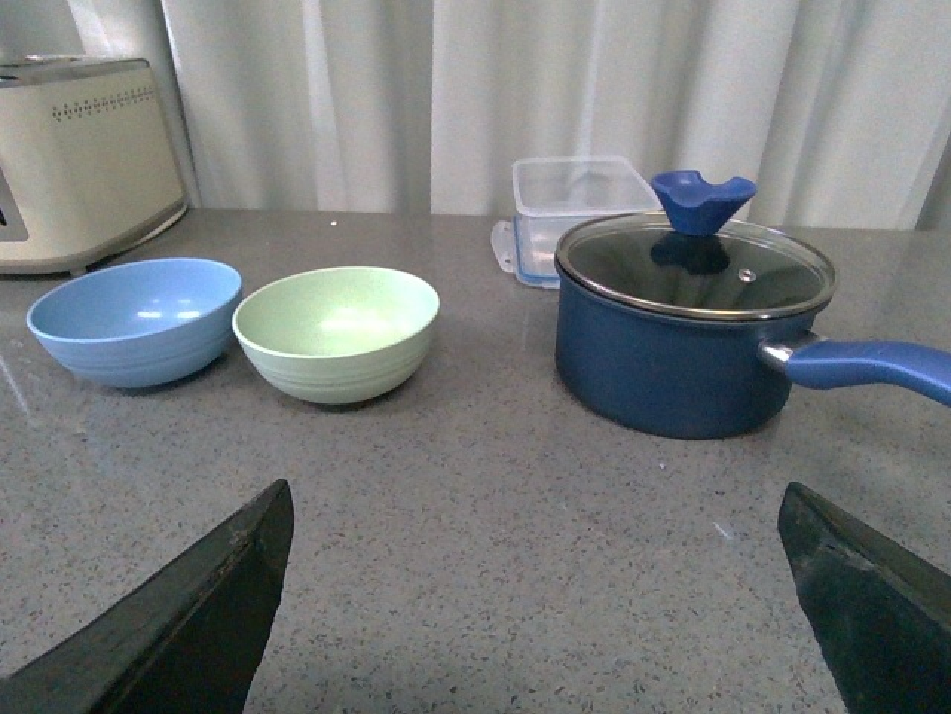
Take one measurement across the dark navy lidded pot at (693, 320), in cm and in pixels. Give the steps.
Real span: about 14.7 cm
Edge pixels: (750, 182), (754, 429)
Span in pixels = sqrt((754 - 750)^2 + (429 - 182)^2) = 247 px
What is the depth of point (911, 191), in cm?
70.0
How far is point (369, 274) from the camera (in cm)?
44.8
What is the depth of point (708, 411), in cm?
34.5
